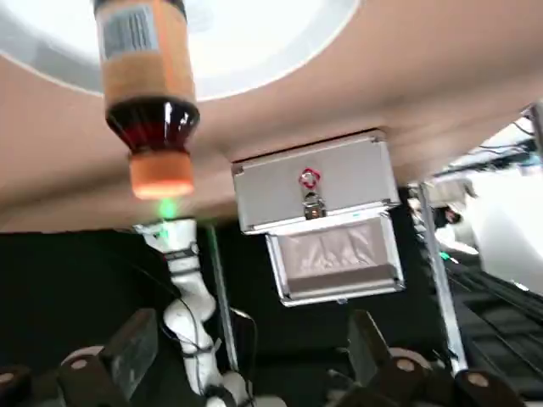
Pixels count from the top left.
Euclidean distance the surface at (172, 366) to the iodophor at (149, 94) (m):
1.228
measured depth of the iodophor at (149, 94) (m):
0.147
distance from camera to the surface at (172, 366) (m):
1.165
the surface at (164, 278) observed depth (m):
1.230
nearer item, the surface at (344, 296) vs the surface at (274, 197):
surface at (274, 197)
